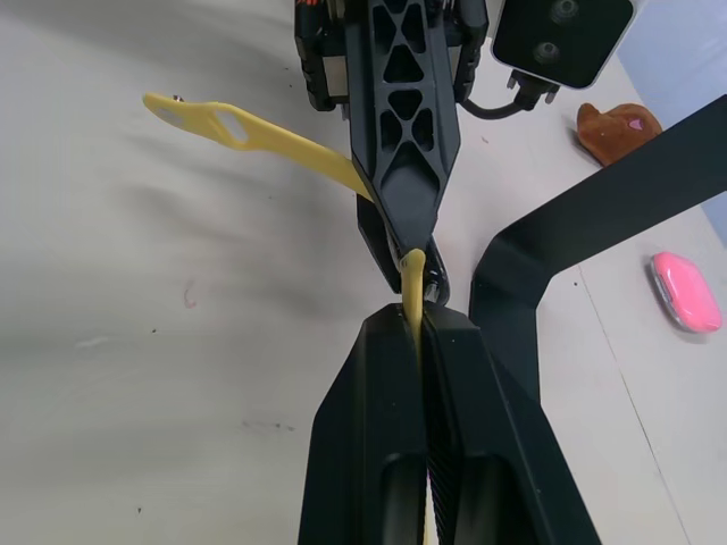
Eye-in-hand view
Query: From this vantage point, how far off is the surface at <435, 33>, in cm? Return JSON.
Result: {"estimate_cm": 11.7}
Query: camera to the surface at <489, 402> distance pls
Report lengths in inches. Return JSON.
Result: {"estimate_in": 2.5}
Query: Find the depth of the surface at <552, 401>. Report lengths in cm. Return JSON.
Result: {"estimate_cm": 25.4}
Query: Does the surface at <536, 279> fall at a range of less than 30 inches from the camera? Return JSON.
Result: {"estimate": true}
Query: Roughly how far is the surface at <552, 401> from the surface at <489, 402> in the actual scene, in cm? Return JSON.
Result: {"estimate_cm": 21.6}
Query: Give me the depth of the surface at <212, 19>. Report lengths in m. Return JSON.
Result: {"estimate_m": 0.236}
